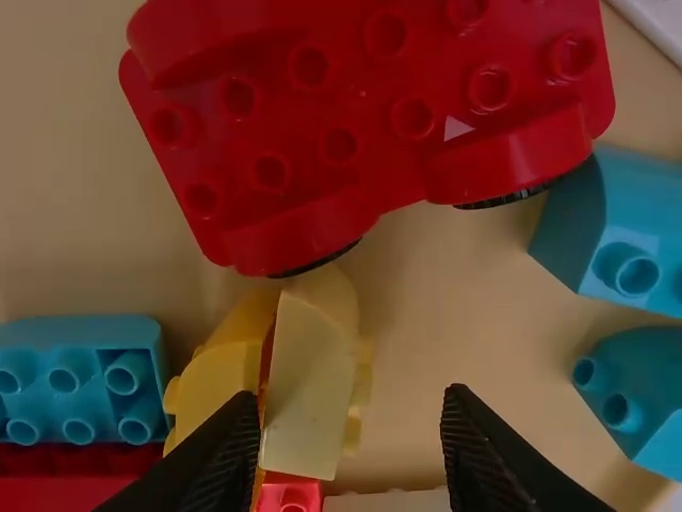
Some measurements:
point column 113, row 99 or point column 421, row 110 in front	point column 421, row 110
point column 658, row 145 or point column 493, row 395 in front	point column 658, row 145
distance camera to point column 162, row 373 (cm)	11.8
